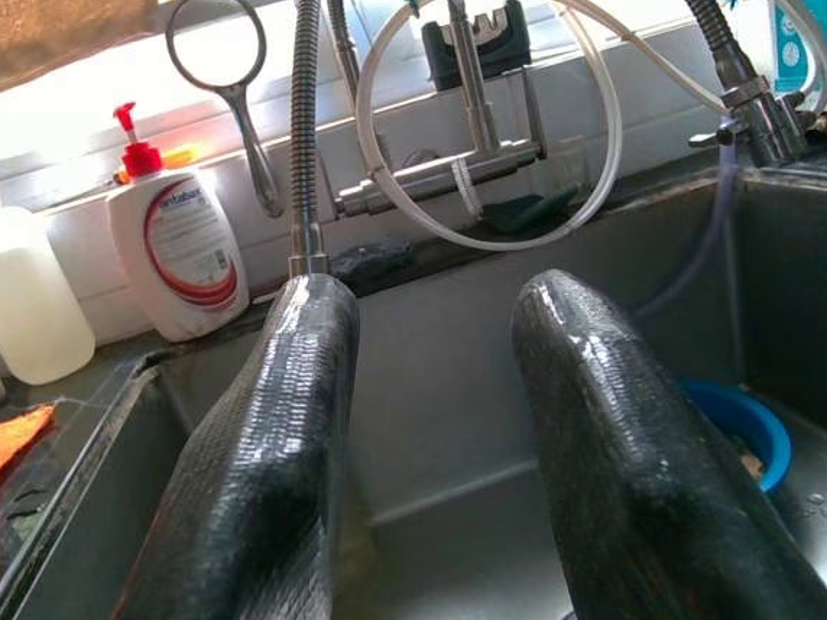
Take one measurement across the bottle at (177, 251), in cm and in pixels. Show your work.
Actual span ≈ 19.2 cm
Opposite edges: (124, 106), (207, 331)
Span in the image = √((207 − 124)² + (331 − 106)²) = 240 px
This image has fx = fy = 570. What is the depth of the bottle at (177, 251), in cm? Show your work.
Distance = focal length × actual span ÷ span in the image = 570 × 19.2 ÷ 240 = 45.6 cm
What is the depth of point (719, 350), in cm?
56.3
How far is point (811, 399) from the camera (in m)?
0.490
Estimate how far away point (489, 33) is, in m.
0.523
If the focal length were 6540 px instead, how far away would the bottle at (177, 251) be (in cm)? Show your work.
Distance = focal length × actual span ÷ span in the image = 6540 × 19.2 ÷ 240 = 523.2 cm
